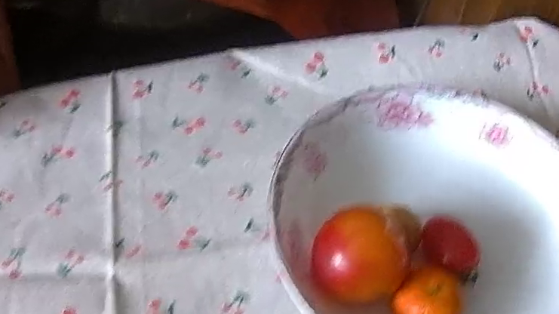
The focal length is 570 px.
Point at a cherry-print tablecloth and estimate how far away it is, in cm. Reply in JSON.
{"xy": [10, 232], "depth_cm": 27.4}
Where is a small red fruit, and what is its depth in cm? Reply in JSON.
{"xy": [450, 244], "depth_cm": 25.5}
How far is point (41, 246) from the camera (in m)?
0.271
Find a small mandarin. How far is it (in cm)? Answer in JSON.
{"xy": [426, 301], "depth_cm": 23.5}
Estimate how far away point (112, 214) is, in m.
0.286
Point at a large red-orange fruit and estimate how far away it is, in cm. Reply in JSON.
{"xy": [359, 254], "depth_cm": 23.0}
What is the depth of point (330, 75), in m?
0.352
